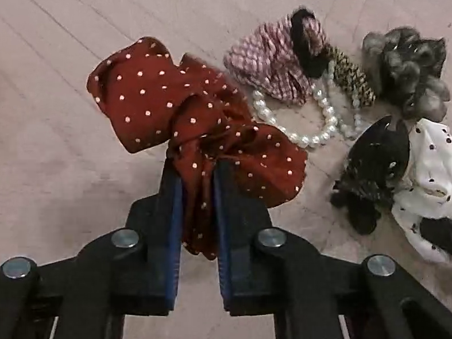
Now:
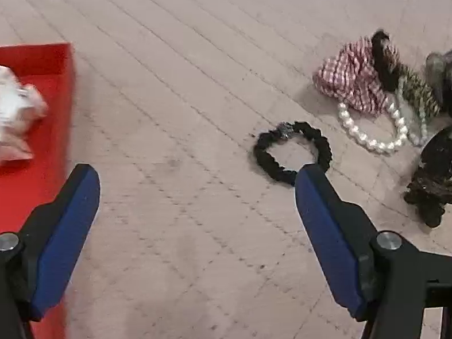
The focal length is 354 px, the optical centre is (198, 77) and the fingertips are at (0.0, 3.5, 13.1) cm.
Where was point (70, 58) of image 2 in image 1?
out of view
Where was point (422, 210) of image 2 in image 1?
[353, 214]
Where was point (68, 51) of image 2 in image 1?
out of view
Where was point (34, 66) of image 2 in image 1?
out of view
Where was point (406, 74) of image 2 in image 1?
[335, 57]
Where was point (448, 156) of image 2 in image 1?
[384, 152]
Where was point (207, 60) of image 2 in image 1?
[105, 44]
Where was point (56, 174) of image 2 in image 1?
out of view
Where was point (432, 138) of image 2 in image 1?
[367, 129]
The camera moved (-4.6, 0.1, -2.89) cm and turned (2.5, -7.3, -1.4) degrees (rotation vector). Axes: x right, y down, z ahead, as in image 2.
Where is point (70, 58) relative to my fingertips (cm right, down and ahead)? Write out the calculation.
Match in image 1: out of view, so can't triangulate
Depth ~ 26.3 cm
Right of the camera ~ -10.0 cm
Down from the camera ~ -1.4 cm
From the fingertips = (right, down, depth) - fingertips = (-10.0, -1.4, 26.3) - (0.0, 3.5, 13.1) = (-10.0, -4.9, 13.2) cm
Between the fingers? no
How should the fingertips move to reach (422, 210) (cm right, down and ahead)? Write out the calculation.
Match in image 1: (353, 214)
Lens distortion: too large to triangulate
Depth ~ 21.7 cm
Right of the camera ~ 17.2 cm
Down from the camera ~ 10.2 cm
From the fingertips = (right, down, depth) - fingertips = (17.2, 10.2, 21.7) - (0.0, 3.5, 13.1) = (17.2, 6.7, 8.6) cm
Between the fingers? no
